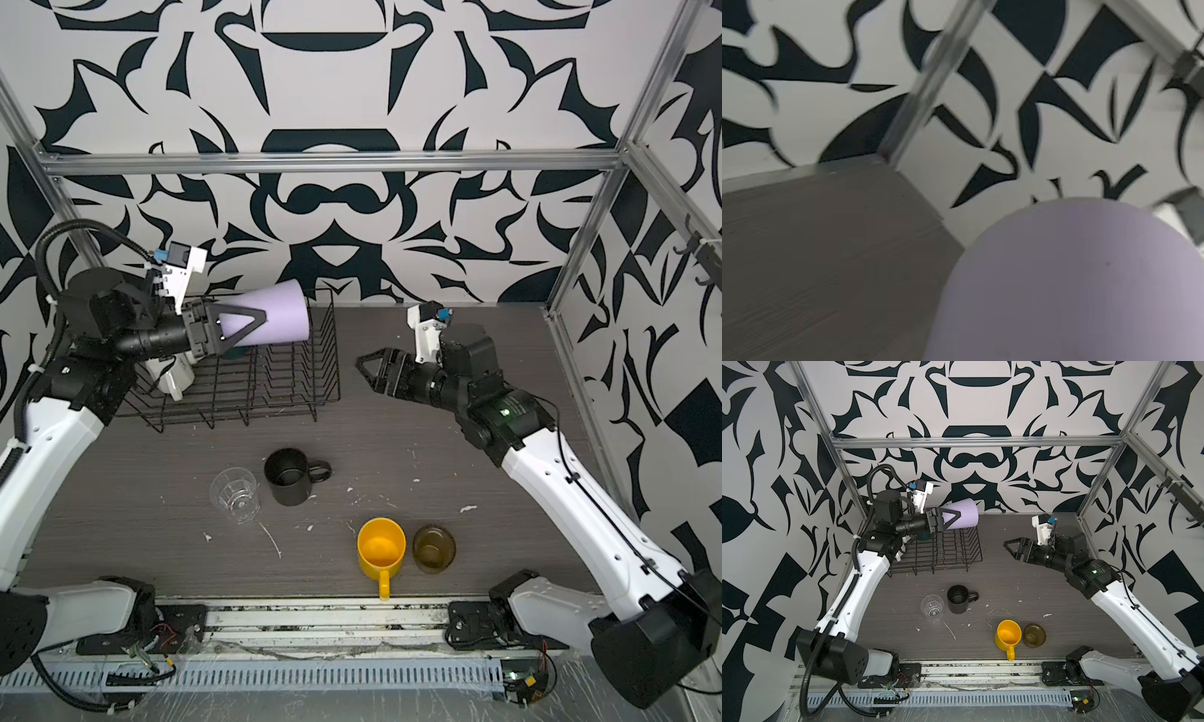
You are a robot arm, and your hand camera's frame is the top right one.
the point at column 755, row 276 further from lens than the point at column 1034, row 38
No
the point at column 901, row 212 further from lens than the point at column 1097, row 232
Yes
the point at column 985, row 170 further from lens than the point at column 1079, row 81
Yes
Say the depth of the point at column 845, row 244. I need it in cm.
75.0
Straight-line distance, the point at column 985, row 170 to the point at column 845, row 244 in cm?
29.2
